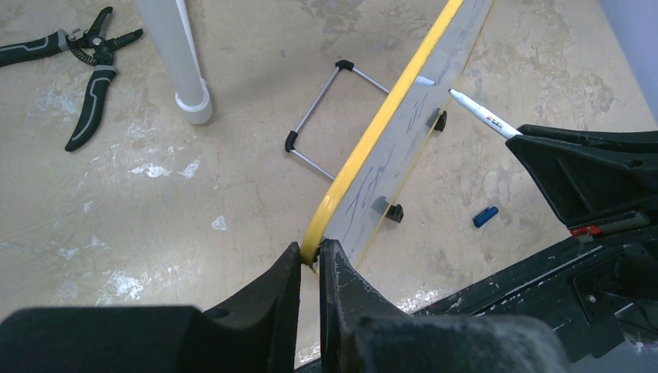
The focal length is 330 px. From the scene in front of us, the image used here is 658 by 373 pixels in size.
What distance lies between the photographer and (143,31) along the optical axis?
38.9 cm

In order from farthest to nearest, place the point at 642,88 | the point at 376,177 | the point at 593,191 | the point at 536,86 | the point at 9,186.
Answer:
the point at 642,88 → the point at 536,86 → the point at 9,186 → the point at 593,191 → the point at 376,177

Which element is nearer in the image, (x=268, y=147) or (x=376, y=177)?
(x=376, y=177)

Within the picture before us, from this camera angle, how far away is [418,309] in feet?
1.36

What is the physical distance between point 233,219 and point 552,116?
1.702 feet

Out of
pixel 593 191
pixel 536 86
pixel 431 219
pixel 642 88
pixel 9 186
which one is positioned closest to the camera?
pixel 593 191

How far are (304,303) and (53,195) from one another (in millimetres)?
286

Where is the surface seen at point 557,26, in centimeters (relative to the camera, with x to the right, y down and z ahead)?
(39.5, -28.7, 58.2)

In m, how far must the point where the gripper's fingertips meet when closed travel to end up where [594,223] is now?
0.22

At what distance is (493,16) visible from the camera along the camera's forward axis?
54.7cm

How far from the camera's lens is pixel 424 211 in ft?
1.45

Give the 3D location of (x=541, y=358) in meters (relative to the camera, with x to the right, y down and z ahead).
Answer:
(0.020, 0.016, 0.031)

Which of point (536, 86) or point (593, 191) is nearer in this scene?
point (593, 191)

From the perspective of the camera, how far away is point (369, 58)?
1.534 feet

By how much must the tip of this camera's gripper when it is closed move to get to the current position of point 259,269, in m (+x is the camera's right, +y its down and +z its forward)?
(-0.076, 0.065, 0.226)

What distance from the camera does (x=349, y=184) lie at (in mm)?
124

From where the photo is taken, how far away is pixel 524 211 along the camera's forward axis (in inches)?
19.06

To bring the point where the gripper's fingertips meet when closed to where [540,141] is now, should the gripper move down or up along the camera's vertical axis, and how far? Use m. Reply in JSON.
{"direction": "up", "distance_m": 0.061}

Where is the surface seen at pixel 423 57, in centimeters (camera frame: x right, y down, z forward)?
(3.8, -5.6, 14.1)

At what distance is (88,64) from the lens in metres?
0.37

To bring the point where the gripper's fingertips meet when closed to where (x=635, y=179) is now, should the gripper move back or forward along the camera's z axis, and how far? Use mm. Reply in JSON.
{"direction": "forward", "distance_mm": 66}

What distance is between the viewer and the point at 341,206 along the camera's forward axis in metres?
0.13

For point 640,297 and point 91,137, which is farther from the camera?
point 640,297

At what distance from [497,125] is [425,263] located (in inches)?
8.49

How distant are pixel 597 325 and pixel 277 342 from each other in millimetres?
573

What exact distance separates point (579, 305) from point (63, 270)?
25.09 inches

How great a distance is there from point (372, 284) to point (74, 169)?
353 mm
